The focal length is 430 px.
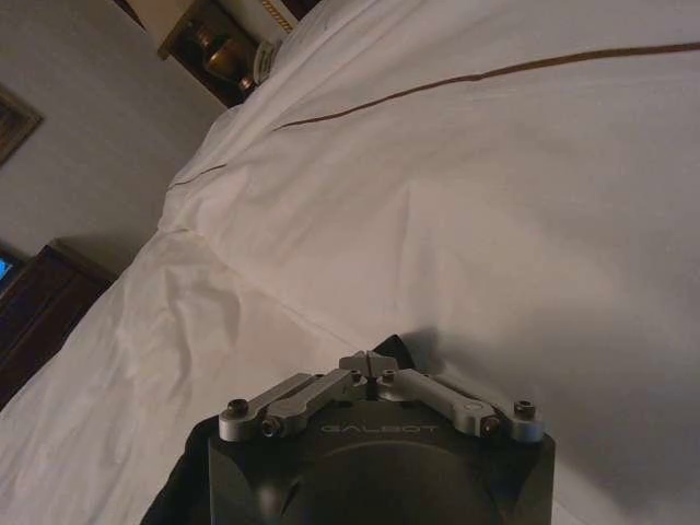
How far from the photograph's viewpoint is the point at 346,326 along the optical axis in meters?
0.283

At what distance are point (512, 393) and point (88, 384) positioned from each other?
0.821 m

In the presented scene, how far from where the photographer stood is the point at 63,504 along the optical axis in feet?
1.726

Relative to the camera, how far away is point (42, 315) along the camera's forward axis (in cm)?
256.7

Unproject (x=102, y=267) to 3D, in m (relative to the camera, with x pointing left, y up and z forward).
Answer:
(1.723, -0.010, 3.020)

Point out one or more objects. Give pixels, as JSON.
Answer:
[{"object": "T-shirt", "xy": [396, 354]}]

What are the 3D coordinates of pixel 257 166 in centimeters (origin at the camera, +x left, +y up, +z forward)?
(9.6, 10.9, 47.1)

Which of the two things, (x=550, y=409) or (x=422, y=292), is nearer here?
(x=550, y=409)

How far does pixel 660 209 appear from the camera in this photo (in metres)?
0.150

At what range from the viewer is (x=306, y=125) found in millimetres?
431

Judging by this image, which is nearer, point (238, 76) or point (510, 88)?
point (510, 88)

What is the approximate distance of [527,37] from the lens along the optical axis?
23.9 cm

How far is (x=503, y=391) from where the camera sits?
0.179 m

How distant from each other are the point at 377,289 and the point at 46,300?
2.950 m

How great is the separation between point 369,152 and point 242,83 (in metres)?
2.148

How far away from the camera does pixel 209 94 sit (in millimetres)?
3312

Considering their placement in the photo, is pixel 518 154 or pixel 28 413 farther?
pixel 28 413

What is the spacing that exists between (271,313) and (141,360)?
0.325m
